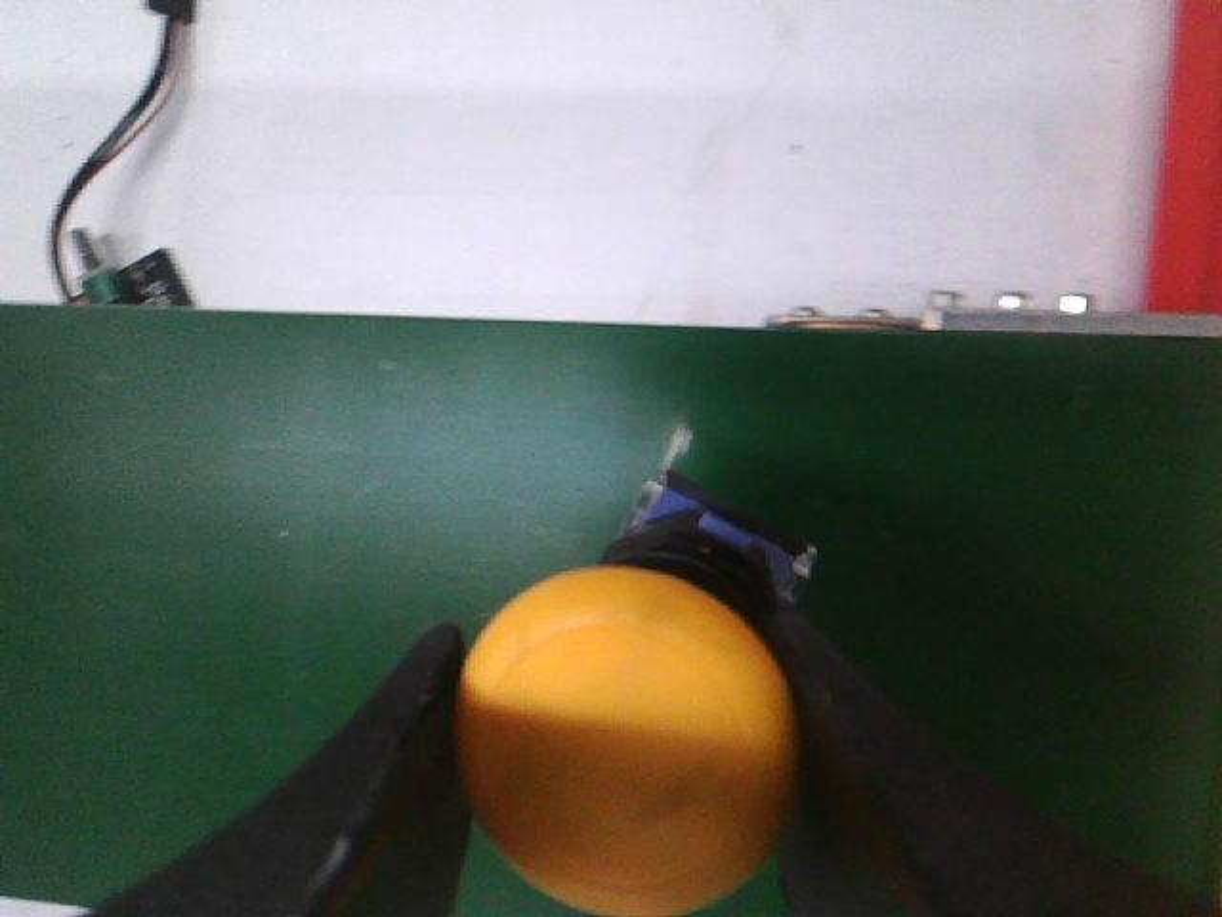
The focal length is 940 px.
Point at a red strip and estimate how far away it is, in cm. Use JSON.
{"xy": [1188, 153], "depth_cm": 23.8}
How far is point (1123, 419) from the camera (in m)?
0.205
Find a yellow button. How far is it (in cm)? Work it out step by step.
Location: (631, 744)
Edge pixels: (459, 741), (795, 741)
Size in the image = 795 − 459 = 336 px
Real size ≈ 3.4 cm
Distance = focal length × real size / size in the image = 940 × 3.4 / 336 = 9.5 cm
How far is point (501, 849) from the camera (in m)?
0.097
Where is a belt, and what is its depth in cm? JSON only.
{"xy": [251, 533], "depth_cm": 22.8}
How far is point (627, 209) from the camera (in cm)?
28.4
